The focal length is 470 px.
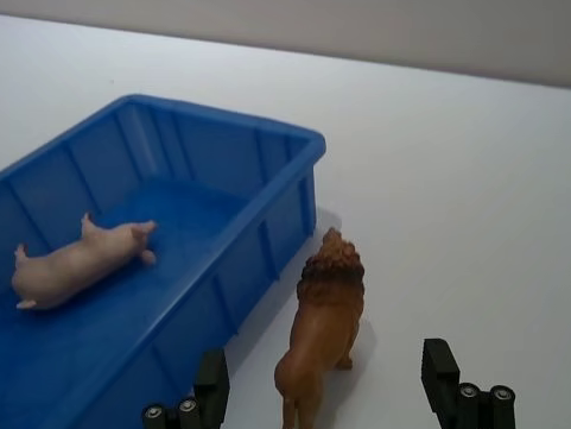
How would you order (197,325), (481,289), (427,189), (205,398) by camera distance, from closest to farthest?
(205,398), (197,325), (481,289), (427,189)

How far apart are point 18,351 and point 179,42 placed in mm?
480

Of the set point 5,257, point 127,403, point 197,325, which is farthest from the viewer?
point 5,257

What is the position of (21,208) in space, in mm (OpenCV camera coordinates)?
(-174, -4, 318)

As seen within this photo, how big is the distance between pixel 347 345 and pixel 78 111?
44.4 centimetres

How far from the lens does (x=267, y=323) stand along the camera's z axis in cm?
28.3

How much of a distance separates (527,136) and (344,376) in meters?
0.286

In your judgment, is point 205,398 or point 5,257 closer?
point 205,398

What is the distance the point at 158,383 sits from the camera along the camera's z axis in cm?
22.1

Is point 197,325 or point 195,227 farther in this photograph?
point 195,227

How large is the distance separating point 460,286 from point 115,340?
216 millimetres

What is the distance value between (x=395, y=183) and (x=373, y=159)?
3.8 centimetres

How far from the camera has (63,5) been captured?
2.448 ft

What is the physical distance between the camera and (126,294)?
0.313 m

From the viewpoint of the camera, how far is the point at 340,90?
50.5 cm

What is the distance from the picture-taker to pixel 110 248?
31.2 cm

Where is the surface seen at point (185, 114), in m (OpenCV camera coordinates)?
(-0.072, -0.073, 0.350)

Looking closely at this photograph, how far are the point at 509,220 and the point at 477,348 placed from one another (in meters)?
0.117

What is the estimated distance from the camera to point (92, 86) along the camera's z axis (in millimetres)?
581

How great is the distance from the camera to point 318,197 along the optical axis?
0.375 meters

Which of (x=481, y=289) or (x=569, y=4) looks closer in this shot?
(x=481, y=289)

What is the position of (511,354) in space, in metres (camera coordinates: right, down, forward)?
(0.125, 0.078, 0.248)

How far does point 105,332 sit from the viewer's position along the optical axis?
29.1cm
